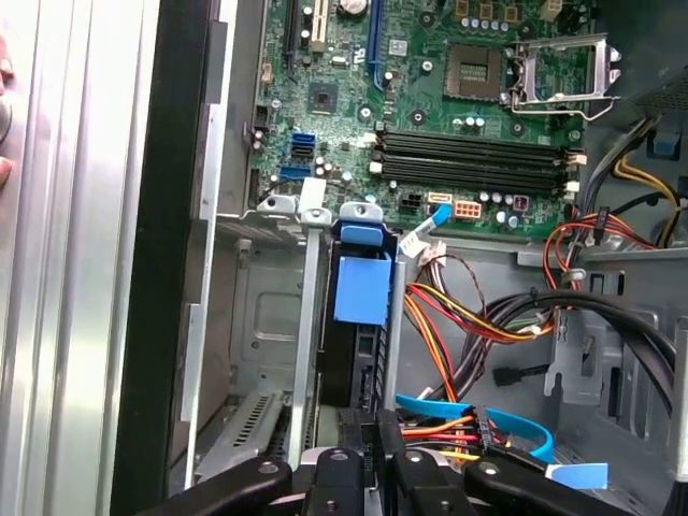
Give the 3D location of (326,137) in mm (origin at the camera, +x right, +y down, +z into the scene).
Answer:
(-13, -93, 313)

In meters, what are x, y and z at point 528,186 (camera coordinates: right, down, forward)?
(0.136, -0.057, 0.312)

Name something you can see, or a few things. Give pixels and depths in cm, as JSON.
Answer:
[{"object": "disk", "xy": [360, 324], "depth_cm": 17.6}]

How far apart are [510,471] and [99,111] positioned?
36.6 centimetres

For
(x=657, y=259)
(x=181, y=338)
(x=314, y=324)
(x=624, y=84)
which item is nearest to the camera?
(x=181, y=338)

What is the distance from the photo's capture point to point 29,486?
1.062ft

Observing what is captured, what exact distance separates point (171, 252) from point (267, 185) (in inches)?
6.50

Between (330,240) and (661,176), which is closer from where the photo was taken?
(330,240)

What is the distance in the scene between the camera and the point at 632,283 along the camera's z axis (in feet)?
0.82

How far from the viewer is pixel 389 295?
7.16 inches

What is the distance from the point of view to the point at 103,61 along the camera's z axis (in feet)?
1.08

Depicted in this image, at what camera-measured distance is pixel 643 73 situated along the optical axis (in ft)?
0.89

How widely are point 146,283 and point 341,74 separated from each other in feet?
0.75

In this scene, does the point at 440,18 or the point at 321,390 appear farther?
the point at 440,18

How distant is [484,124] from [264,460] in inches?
11.34

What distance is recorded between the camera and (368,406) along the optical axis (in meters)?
0.18

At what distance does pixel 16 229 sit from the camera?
0.33 m

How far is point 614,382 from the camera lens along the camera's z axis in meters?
0.27
